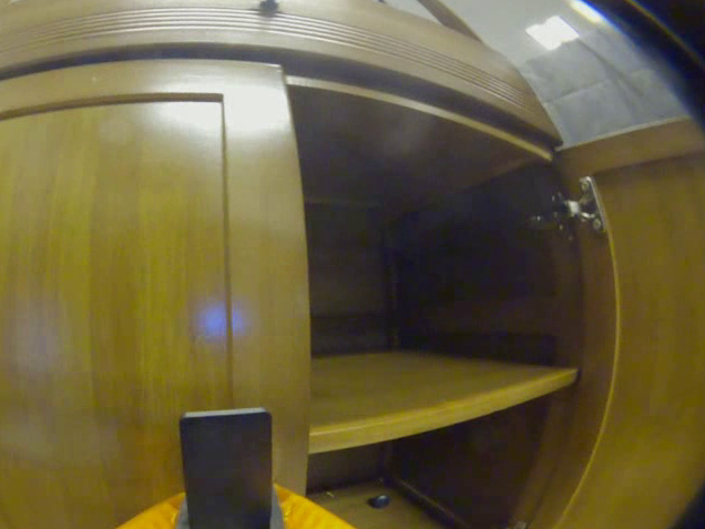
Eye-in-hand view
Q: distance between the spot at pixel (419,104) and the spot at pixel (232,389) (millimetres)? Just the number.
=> 267
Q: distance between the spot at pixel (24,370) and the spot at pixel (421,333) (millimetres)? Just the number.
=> 533
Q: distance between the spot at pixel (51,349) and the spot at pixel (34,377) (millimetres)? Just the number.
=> 18
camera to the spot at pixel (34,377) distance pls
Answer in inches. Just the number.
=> 3.9
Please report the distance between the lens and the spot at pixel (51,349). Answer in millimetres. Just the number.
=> 105
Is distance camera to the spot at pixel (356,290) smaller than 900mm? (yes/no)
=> yes
